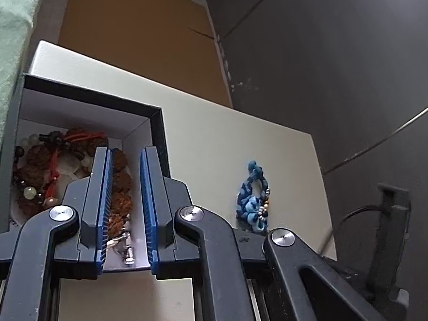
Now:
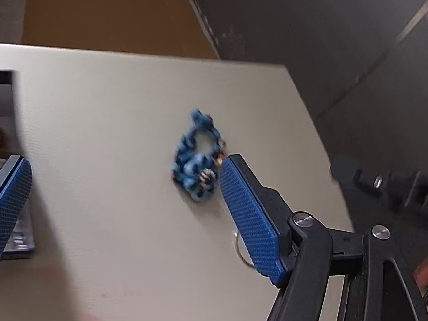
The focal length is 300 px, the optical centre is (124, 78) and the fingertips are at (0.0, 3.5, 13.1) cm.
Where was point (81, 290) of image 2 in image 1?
[163, 299]
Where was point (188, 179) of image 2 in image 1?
[250, 214]
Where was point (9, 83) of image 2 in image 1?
[150, 117]
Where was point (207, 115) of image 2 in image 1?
[260, 167]
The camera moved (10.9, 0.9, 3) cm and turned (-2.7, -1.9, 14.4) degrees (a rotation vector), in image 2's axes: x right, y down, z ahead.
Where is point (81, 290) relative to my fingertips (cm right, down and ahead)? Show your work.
Same point in image 1: (163, 299)
Lens distortion: too large to triangulate
Depth: about 16.4 cm
Right of the camera: about -2.9 cm
Down from the camera: about 14.3 cm
From the fingertips = (right, down, depth) - fingertips = (-2.9, 14.3, 16.4) - (0.0, 3.5, 13.1) = (-2.9, 10.8, 3.3) cm
Would the fingertips close on that exact spot? no
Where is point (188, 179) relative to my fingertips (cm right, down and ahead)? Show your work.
Same point in image 1: (250, 214)
Lens distortion: too large to triangulate
Depth: about 22.9 cm
Right of the camera: about 5.2 cm
Down from the camera: about 8.2 cm
From the fingertips = (right, down, depth) - fingertips = (5.2, 8.2, 22.9) - (0.0, 3.5, 13.1) = (5.2, 4.7, 9.8) cm
Would the fingertips close on that exact spot? no
